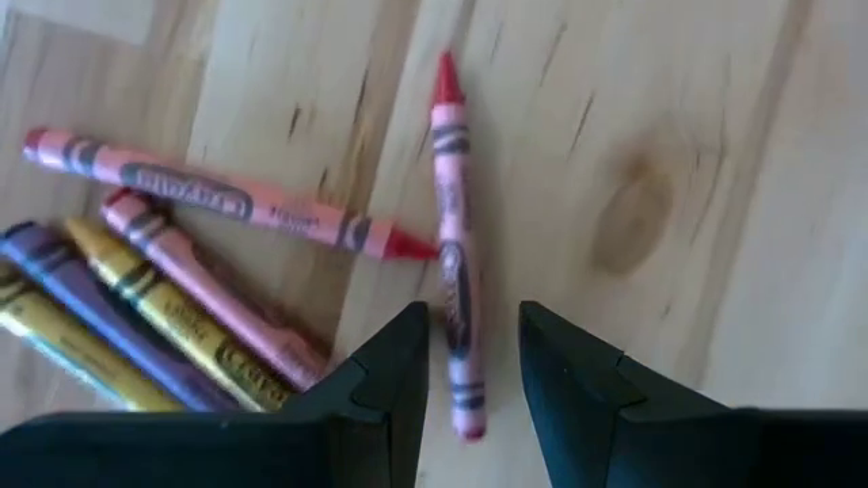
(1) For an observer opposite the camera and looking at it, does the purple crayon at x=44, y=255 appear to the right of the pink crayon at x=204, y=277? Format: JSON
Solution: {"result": "yes"}
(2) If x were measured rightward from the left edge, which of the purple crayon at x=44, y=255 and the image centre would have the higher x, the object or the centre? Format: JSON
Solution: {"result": "the centre"}
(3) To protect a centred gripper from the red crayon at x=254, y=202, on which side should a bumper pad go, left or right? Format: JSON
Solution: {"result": "left"}
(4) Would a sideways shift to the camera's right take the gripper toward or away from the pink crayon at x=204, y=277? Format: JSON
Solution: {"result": "away from"}
